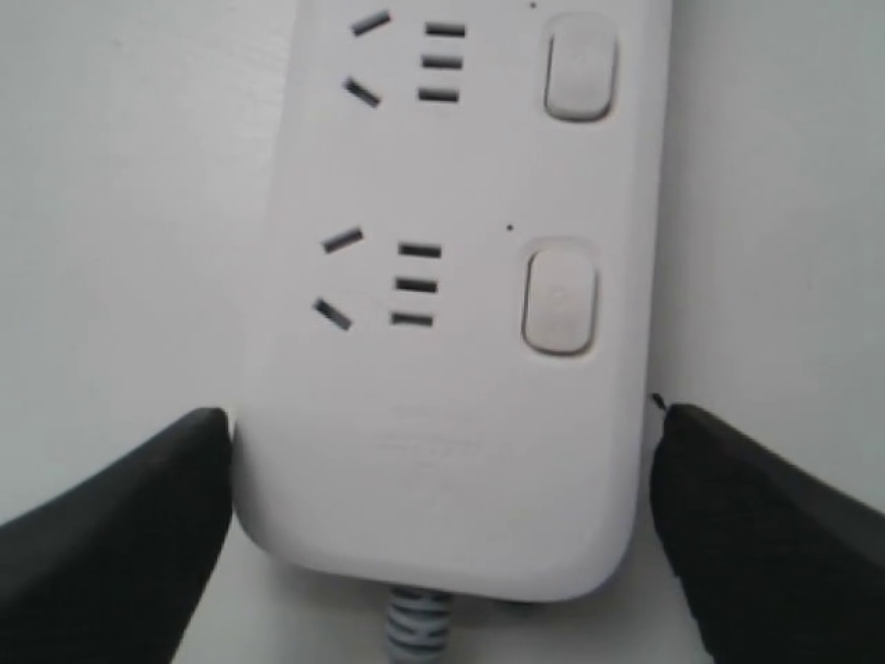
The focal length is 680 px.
nearest fingertip candidate the power strip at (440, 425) vs the switch at (585, 40)	the power strip
